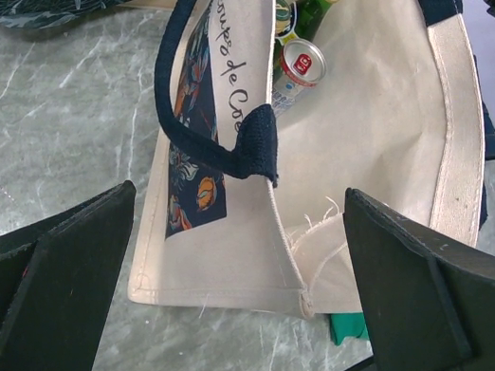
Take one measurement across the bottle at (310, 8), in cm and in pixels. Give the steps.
Actual size ≈ 3.2 cm
Endpoints: (298, 0), (324, 17)
Size in the image = √((324 − 298)² + (17 − 0)²) = 31 px
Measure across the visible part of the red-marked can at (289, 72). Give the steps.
Actual size ≈ 4.3 cm
Endpoints: (278, 58), (305, 92)
Size in the image = √((305 − 278)² + (92 − 58)²) = 43 px
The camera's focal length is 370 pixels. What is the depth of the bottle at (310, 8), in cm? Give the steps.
Distance from the camera = focal length × actual size / size in the image = 370 × 3.2 / 31 = 38.2 cm
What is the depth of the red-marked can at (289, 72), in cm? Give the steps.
Distance from the camera = focal length × actual size / size in the image = 370 × 4.3 / 43 = 37.0 cm
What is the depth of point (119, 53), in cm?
42.8
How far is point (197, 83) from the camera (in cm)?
30.7
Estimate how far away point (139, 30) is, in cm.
45.0
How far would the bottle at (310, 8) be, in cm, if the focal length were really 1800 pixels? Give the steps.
Distance from the camera = focal length × actual size / size in the image = 1800 × 3.2 / 31 = 185.8 cm
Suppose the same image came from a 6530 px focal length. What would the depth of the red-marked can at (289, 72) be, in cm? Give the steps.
Distance from the camera = focal length × actual size / size in the image = 6530 × 4.3 / 43 = 653.0 cm
